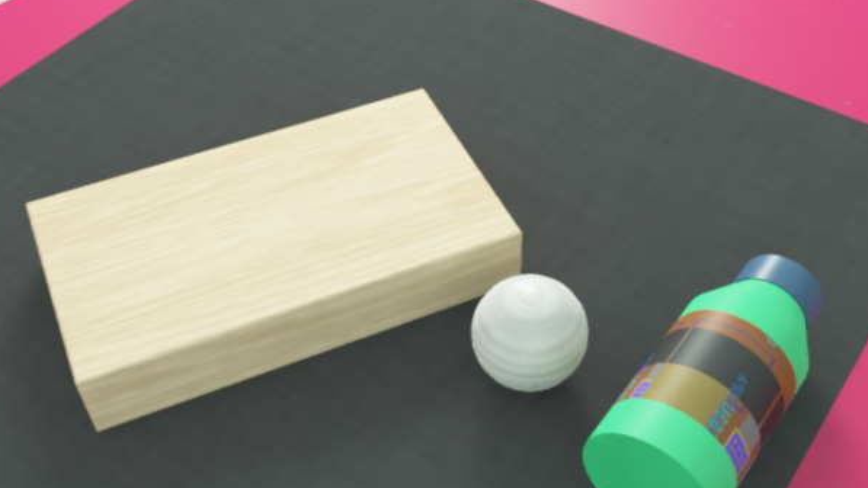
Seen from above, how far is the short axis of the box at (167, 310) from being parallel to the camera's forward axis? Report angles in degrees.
23

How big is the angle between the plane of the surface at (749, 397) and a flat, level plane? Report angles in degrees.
39

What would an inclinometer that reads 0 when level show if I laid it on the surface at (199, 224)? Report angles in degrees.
0

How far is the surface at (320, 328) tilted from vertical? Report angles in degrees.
0

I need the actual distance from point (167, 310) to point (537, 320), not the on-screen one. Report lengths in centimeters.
12.5

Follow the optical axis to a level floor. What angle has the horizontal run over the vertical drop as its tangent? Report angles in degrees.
44

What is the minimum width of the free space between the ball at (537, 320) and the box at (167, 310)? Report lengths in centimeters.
1.8

